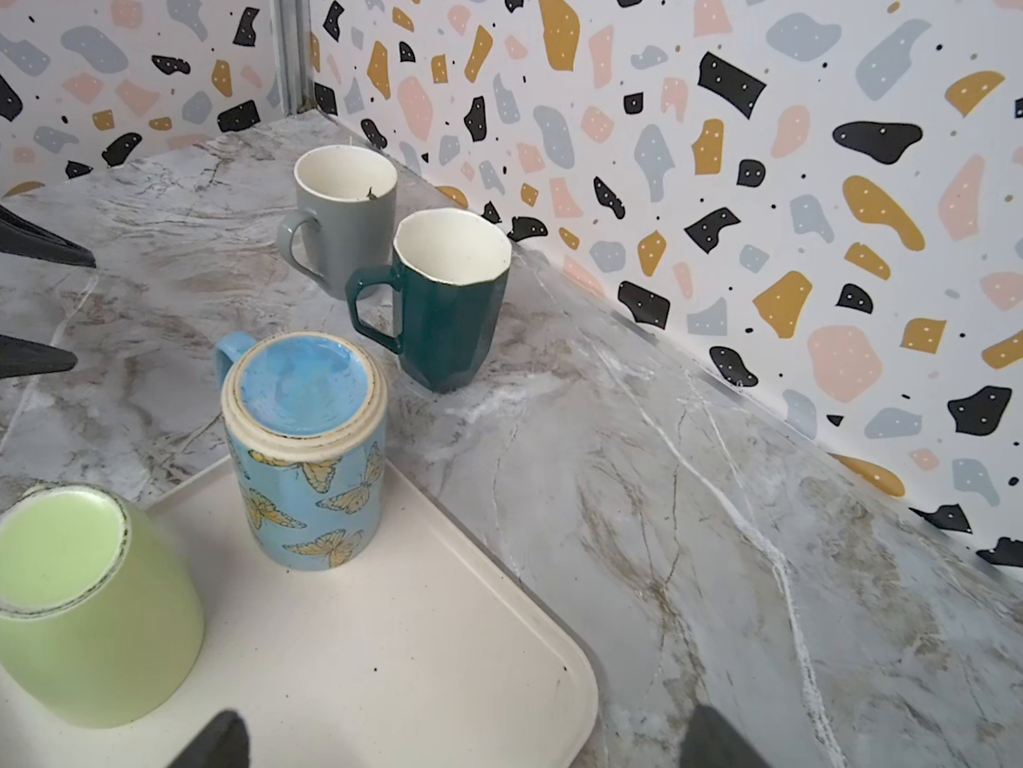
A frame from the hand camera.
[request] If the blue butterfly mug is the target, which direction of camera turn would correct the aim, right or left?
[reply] Left
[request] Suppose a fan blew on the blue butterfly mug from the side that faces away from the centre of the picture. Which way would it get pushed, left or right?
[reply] Right
